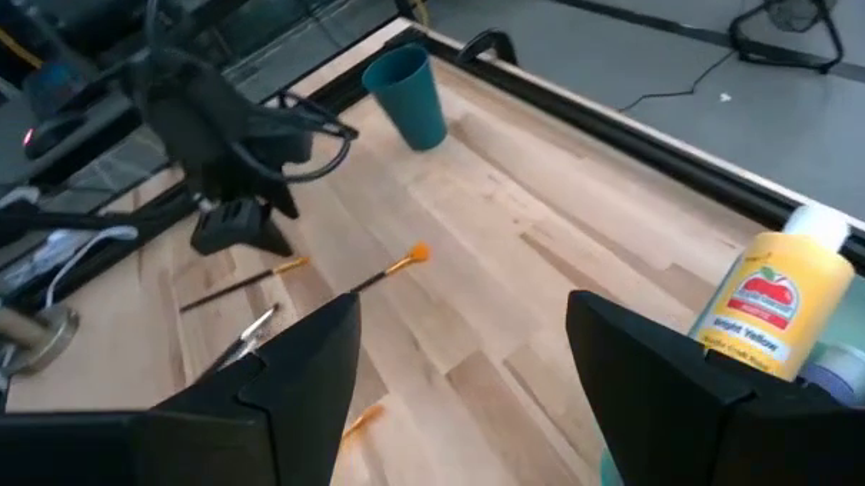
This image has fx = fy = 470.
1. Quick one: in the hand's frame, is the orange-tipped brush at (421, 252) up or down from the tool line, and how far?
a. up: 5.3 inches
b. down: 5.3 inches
b
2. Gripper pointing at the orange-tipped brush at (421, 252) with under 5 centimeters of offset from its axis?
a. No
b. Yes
a
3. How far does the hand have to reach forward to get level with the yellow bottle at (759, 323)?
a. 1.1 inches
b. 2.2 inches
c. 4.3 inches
c
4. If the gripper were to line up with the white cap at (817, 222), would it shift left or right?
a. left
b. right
b
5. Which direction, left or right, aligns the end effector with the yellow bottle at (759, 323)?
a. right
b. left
a
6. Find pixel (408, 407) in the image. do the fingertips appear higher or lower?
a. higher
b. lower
a
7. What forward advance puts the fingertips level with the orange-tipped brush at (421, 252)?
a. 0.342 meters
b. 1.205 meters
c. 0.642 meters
a
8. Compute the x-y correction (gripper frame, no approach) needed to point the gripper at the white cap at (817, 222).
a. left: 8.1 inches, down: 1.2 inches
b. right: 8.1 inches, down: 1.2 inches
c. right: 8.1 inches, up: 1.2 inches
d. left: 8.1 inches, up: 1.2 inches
b
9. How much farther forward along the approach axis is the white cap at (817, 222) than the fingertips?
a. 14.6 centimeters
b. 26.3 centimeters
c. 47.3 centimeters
a
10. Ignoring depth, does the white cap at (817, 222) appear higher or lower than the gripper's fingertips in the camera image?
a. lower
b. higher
b
